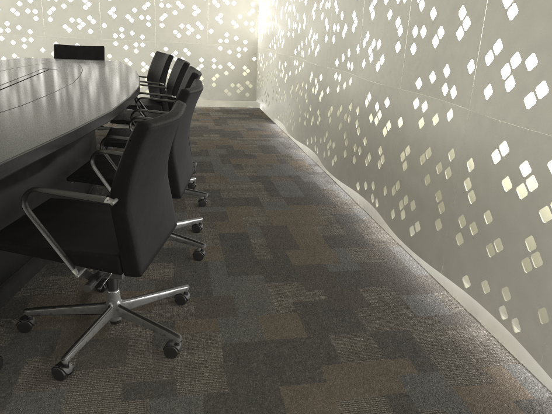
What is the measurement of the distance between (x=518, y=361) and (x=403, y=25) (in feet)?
4.91

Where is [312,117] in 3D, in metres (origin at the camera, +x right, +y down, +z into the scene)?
(0.29, -0.72, 4.14)

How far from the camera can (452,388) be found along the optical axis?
156cm

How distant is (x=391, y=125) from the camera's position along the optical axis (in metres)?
2.48

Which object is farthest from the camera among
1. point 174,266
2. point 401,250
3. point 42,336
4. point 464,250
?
point 401,250

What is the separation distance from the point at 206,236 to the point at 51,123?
1.02 m

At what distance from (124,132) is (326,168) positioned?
132cm

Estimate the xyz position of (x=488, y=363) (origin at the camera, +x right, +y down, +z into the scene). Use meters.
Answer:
(0.69, 0.51, 1.68)

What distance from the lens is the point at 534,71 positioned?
58.4 inches

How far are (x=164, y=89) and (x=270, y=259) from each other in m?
2.17

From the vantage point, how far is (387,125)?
2708 millimetres

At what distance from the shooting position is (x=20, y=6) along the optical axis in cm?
563

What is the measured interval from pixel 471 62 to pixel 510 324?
97cm

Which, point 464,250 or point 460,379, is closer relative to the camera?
point 460,379

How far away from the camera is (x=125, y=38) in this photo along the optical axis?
5.95 m

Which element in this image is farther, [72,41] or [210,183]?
[72,41]

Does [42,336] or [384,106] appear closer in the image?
[42,336]

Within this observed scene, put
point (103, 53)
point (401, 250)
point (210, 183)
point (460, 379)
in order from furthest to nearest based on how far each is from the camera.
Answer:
point (103, 53) > point (210, 183) > point (401, 250) > point (460, 379)

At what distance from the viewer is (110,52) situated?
5.96 meters

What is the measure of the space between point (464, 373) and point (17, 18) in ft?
19.3

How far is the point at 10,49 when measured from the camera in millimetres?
5762

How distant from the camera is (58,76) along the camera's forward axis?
307 centimetres

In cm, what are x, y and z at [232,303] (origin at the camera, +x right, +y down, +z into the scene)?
(-17, 37, 197)
